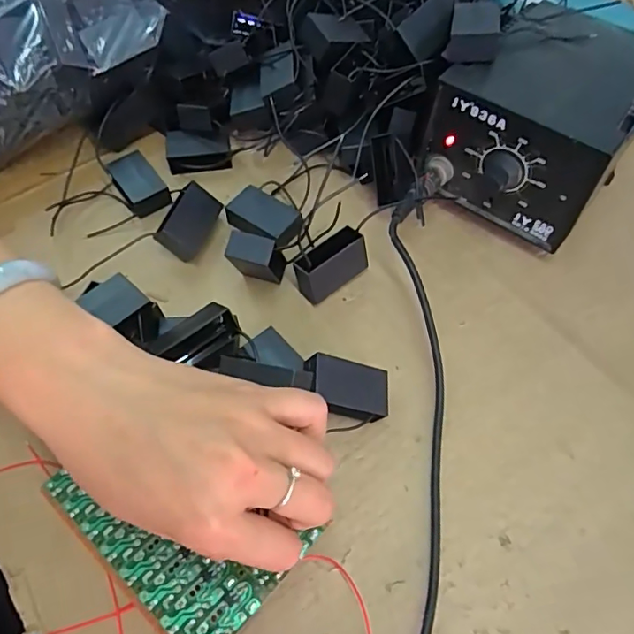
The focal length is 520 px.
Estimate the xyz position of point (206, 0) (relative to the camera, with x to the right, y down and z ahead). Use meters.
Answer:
(-0.089, -0.255, 0.428)

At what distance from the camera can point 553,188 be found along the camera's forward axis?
0.33 m

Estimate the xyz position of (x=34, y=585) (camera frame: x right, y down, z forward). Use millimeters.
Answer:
(-145, 138, 259)

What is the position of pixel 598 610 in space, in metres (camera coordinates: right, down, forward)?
(0.142, 0.148, 0.258)

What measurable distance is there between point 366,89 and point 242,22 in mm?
137

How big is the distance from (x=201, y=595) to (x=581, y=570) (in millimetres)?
196

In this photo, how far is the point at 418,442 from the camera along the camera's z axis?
30.4cm

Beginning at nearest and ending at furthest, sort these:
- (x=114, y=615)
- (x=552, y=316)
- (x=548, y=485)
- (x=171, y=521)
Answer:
1. (x=171, y=521)
2. (x=114, y=615)
3. (x=548, y=485)
4. (x=552, y=316)

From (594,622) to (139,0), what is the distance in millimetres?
488

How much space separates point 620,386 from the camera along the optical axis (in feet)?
1.07

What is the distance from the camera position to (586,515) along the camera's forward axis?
0.28 metres

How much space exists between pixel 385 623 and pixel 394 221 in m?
0.23

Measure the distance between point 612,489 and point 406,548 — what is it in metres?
0.12

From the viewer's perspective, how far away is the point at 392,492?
0.29 meters

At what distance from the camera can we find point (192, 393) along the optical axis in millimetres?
216

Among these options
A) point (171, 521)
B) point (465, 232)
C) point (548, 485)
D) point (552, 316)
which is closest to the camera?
point (171, 521)

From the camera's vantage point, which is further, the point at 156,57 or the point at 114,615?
the point at 156,57

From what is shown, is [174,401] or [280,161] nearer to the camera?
[174,401]

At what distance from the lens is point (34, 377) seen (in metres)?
0.21

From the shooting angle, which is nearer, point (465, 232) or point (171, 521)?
point (171, 521)

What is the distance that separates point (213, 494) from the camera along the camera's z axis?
19.2cm

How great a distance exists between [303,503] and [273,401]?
0.150 feet

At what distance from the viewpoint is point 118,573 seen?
255mm
